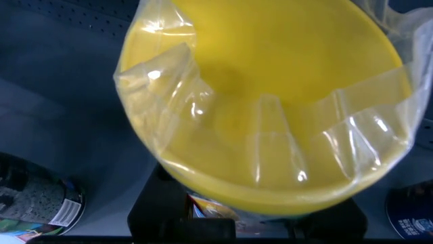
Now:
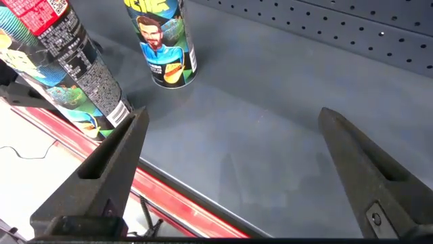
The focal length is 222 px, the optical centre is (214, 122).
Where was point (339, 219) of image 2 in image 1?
out of view
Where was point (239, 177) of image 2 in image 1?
out of view
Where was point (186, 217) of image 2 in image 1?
out of view
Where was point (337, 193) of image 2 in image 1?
out of view
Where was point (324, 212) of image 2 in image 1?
out of view
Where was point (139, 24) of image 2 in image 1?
moved
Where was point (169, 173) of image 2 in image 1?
out of view
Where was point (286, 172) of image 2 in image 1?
out of view
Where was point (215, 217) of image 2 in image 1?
out of view
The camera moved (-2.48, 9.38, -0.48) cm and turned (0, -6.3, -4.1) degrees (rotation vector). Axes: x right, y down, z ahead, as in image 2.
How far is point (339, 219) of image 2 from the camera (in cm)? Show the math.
Same point in image 1: out of view, so can't triangulate
Estimated depth ≈ 19.8 cm
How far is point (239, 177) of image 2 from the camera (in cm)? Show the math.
Same point in image 1: out of view, so can't triangulate
Estimated depth ≈ 22.0 cm
